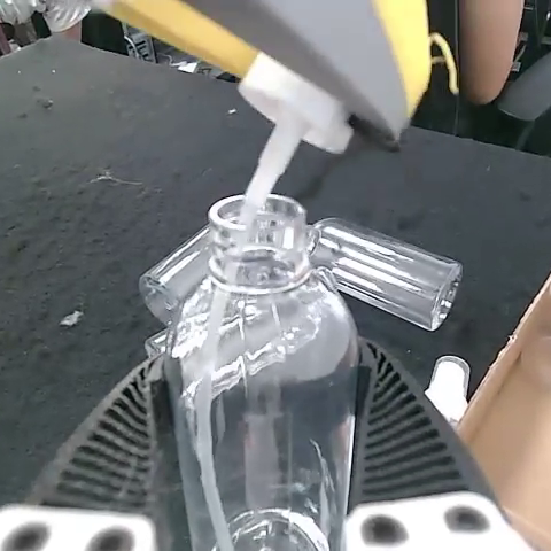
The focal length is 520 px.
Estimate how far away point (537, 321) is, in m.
0.261
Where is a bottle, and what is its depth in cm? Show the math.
Position in the image: (266, 448)
Edge pixels: (165, 373), (356, 373)
Size in pixels = 356 − 165 = 191 px
Actual size ≈ 4.1 cm
Distance from the camera = focal length × actual size ÷ size in pixels = 520 × 4.1 ÷ 191 = 11.2 cm
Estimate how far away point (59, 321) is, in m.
0.300
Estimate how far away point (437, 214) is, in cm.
35.4
